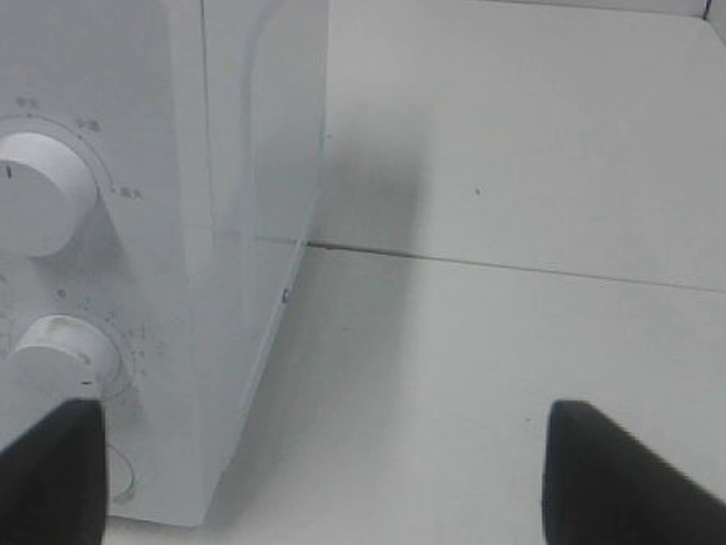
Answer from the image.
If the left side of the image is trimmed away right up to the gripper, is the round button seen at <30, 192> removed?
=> Yes
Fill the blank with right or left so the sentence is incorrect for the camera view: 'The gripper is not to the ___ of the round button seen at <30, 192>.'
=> Right
